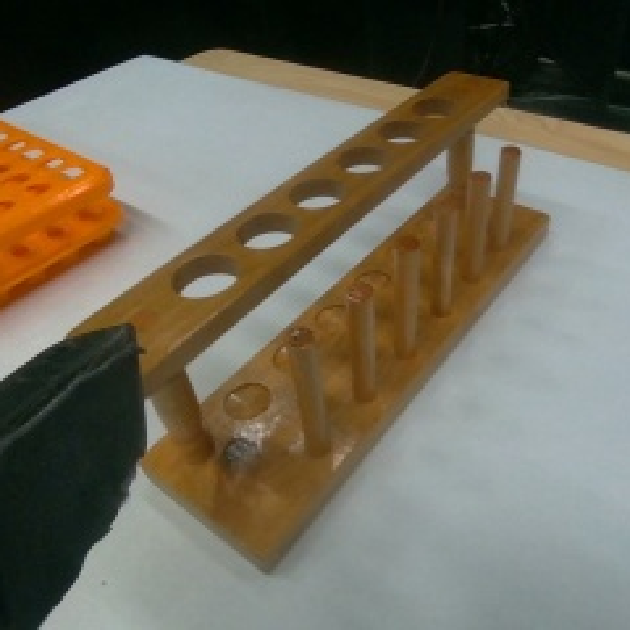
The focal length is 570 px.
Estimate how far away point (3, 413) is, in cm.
6.2
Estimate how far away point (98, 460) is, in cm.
7.3
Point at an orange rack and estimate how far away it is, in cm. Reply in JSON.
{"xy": [11, 208], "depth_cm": 31.5}
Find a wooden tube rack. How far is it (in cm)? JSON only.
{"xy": [263, 447], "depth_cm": 22.2}
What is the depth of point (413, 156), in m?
0.241
